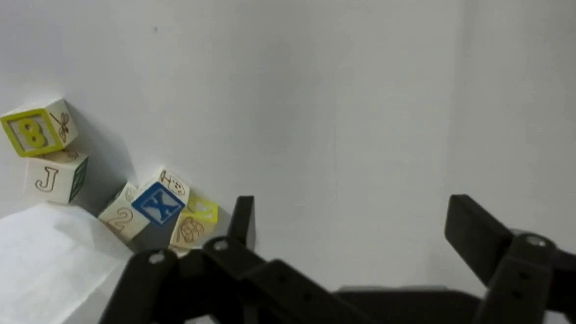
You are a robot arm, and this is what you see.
The estimated depth of point (247, 267) from the camera is 3.9in.
The camera depth at point (227, 173) is 11.9in.
The camera depth at point (571, 21) is 11.6in.
Along the camera's viewing axis, point (493, 298) is 3.3in out.
Out of point (163, 69) and point (413, 111), closest to the camera is point (163, 69).
